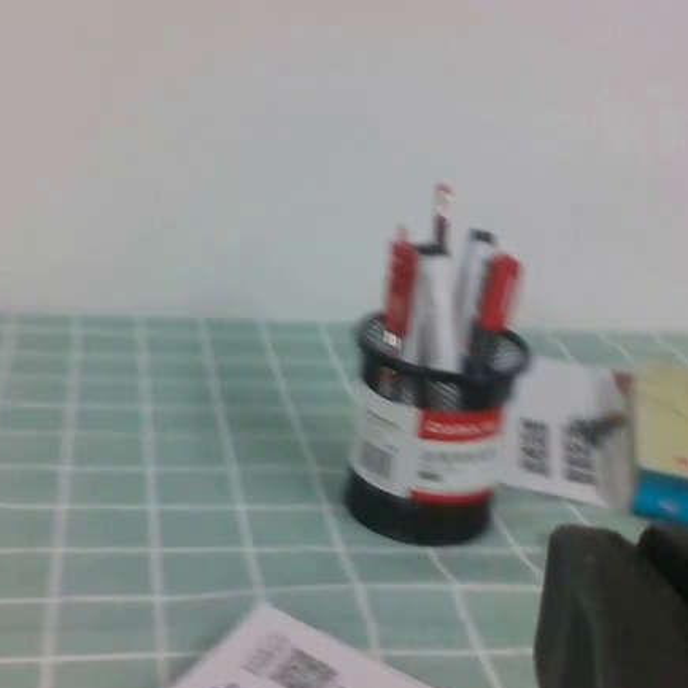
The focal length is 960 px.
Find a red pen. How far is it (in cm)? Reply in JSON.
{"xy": [499, 289], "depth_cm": 49.4}
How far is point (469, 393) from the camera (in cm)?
47.1
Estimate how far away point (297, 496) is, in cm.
55.0
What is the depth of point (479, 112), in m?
0.720
